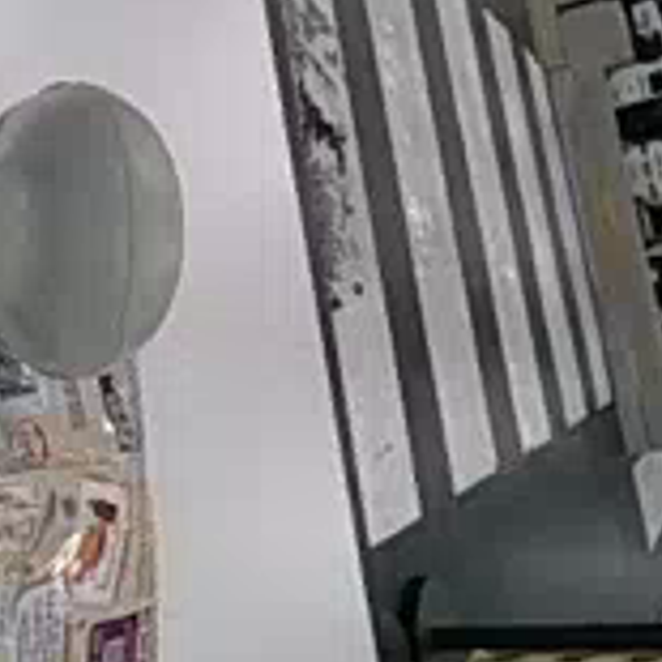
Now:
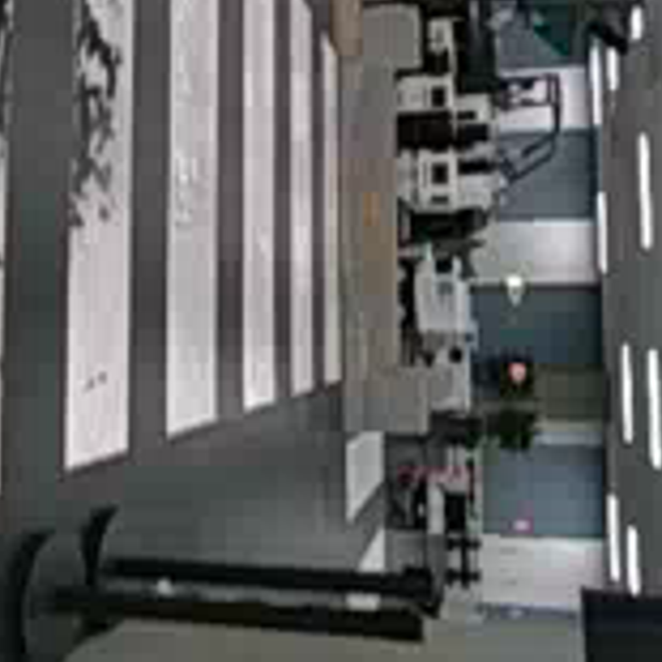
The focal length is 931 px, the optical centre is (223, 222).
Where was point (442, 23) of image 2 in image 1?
[646, 5]
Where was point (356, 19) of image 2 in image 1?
[555, 26]
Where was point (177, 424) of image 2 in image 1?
[462, 481]
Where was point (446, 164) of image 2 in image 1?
out of view
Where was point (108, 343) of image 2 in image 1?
[385, 414]
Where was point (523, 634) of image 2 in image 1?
out of view
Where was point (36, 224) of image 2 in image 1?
hidden
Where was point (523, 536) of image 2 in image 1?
out of view
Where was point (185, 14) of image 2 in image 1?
[393, 73]
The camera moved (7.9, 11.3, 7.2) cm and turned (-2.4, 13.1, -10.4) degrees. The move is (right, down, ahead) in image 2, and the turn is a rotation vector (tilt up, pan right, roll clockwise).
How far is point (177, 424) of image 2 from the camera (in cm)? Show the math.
Match in image 1: (462, 481)
Lens distortion: small
Corrected for the turn = (462, 481) rotated by (2.4, -13.1, 10.4) degrees = (199, 452)
Parallax in y = 452 − 424 = 28 px
Pixels from centre = 452 − 222 = 230 px
Depth = (focal length × move down − pixels from centre × move ahead) ÷ parallax = (931 × 11.3 − 230 × 7.2) ÷ 28 = (10520.3 − 1656) ÷ 28 = 8864.3 ÷ 28 = 316.6 cm
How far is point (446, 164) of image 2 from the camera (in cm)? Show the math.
Match in image 1: out of view, so can't triangulate
Estimated depth ≈ 913.8 cm
